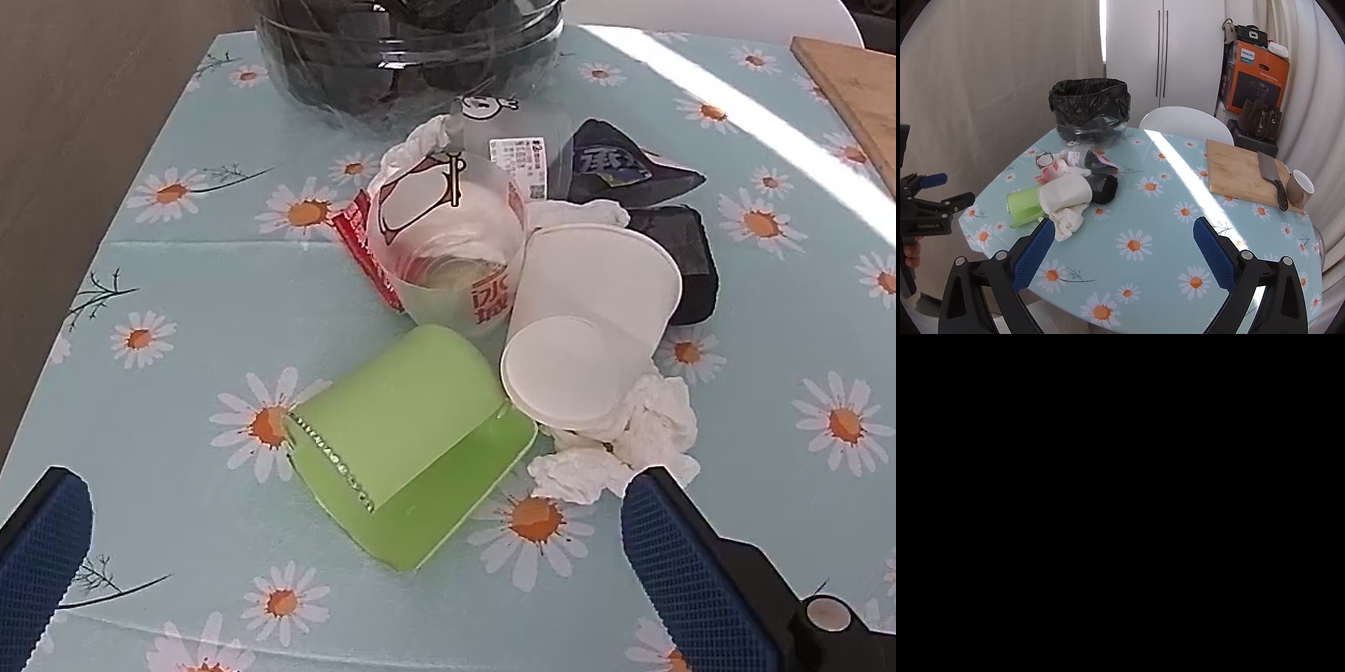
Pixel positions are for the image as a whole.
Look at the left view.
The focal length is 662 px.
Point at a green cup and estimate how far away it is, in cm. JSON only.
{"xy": [409, 440], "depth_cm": 25.9}
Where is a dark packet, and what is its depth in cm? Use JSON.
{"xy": [613, 161], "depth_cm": 32.8}
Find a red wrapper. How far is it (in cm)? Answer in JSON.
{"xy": [372, 263], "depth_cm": 36.4}
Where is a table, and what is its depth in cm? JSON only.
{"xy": [185, 621], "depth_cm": 25.5}
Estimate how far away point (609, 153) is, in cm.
32.7
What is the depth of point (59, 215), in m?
0.718
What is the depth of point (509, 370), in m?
0.265
